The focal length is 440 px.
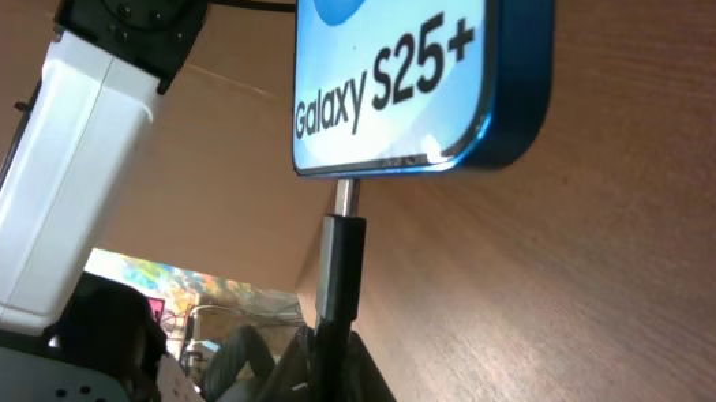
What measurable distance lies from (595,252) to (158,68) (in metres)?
0.326

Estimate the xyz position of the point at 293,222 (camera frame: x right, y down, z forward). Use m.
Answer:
(-0.134, 0.045, 0.920)

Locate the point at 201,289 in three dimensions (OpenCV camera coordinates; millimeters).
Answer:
(-812, 458, 2259)

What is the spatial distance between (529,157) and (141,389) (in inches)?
15.16

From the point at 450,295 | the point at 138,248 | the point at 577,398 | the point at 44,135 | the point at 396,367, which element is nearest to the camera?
the point at 44,135

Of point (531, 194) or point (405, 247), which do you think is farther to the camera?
point (405, 247)

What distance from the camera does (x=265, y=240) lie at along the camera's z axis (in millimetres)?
918

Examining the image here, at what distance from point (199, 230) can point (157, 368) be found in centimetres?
56.0

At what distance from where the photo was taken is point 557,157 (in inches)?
15.92

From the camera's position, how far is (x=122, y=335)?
303mm

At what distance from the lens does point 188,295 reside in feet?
7.267

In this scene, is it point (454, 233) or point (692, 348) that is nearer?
point (692, 348)

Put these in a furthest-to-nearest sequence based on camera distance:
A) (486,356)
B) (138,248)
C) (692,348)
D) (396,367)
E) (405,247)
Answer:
(138,248), (405,247), (396,367), (486,356), (692,348)

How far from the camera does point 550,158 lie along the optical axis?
1.346 feet

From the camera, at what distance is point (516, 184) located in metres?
0.441

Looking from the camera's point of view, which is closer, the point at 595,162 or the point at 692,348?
the point at 692,348

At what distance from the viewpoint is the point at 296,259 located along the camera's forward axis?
956 mm

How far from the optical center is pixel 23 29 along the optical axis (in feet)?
2.064

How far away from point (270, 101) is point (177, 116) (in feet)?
0.550

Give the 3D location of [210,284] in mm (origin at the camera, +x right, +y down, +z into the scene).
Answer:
(-776, 437, 2299)

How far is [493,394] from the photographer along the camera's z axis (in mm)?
401

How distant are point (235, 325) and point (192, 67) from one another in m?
1.702

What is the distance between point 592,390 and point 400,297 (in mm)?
282
